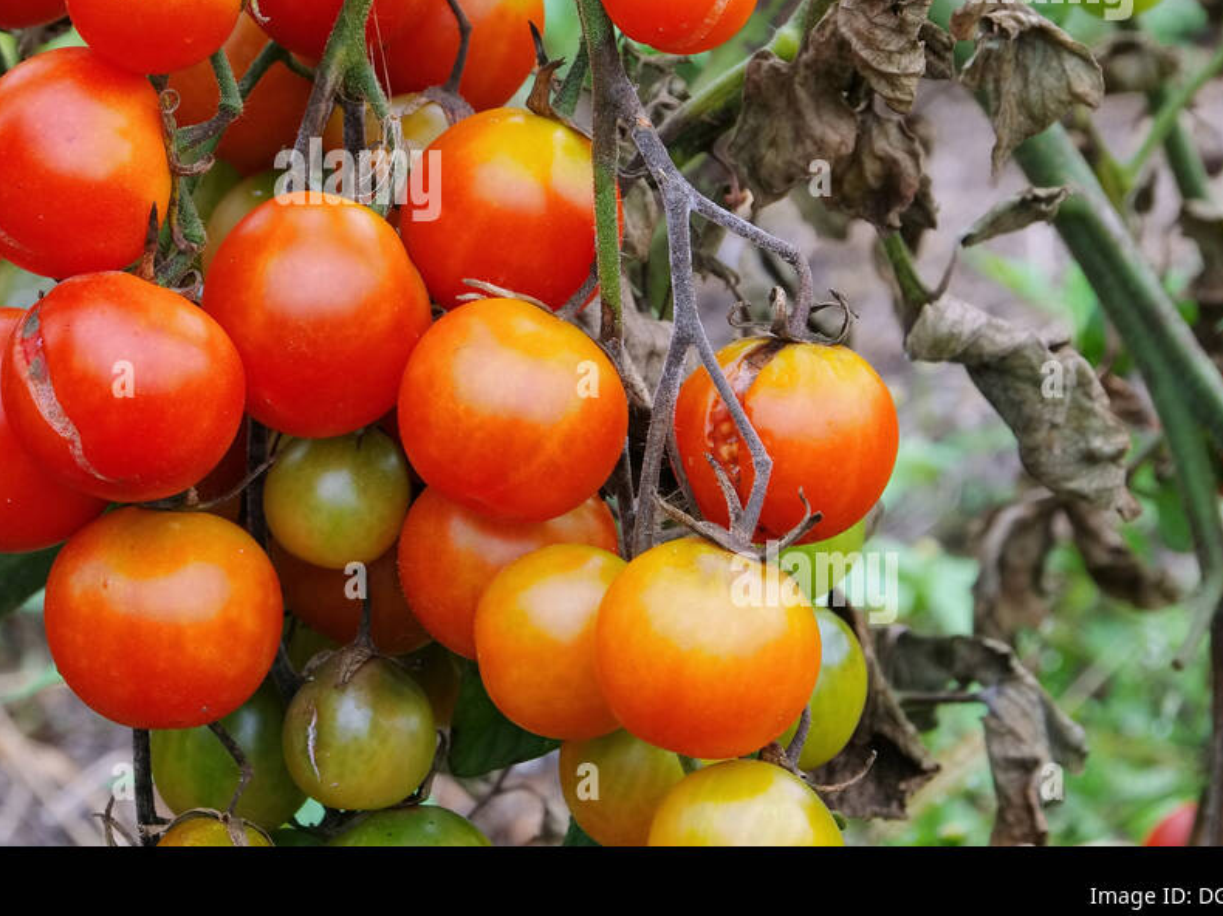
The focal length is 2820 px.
How far is the ripe red tomato at (318, 311) from me, looking through this camera in centimeters? 41.9
How far is the withered leaf at (1034, 401) from me, looking through this camera in centimeters? 52.6
How far is the yellow-orange tomato at (705, 650) from me, looking through this camera in centimeters? 39.1
How far is the green unripe tomato at (833, 695) from me, looking through this camera in centimeters? 49.0
How far are the ripe red tomato at (318, 311) and the yellow-orange tomato at (705, 650) from each other in centimeters? 7.7
